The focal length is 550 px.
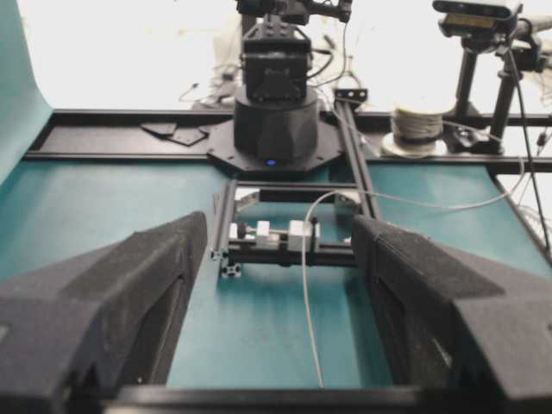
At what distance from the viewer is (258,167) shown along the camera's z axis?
764 millimetres

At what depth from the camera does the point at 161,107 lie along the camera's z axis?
1.017 meters

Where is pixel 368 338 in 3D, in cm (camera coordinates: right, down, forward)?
(9.6, 12.7, 51.5)

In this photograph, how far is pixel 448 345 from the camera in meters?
0.095

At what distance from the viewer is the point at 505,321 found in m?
0.089

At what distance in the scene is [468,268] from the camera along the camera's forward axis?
10.9 cm

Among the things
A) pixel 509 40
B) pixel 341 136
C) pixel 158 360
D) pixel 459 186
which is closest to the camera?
pixel 158 360

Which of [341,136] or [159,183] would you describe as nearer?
[159,183]

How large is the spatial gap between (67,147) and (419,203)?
0.534m

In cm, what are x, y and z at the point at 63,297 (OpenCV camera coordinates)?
(-3.6, 1.7, 9.8)

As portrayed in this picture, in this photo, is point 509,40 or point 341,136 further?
point 341,136

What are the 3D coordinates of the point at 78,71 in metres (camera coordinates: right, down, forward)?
(-0.411, -0.288, 1.194)

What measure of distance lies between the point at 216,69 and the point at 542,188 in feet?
2.378

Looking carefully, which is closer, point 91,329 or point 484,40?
point 91,329

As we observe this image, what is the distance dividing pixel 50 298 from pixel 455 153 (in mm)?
813

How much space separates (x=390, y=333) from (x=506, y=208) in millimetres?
648

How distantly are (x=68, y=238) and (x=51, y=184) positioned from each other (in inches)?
5.61

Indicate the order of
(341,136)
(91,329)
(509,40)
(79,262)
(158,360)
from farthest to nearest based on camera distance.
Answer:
(341,136)
(509,40)
(158,360)
(79,262)
(91,329)

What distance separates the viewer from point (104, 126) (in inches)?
36.36

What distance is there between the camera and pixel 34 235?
0.650 metres

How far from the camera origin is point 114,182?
76.2 cm

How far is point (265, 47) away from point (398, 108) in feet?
0.745

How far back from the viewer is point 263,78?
750 millimetres
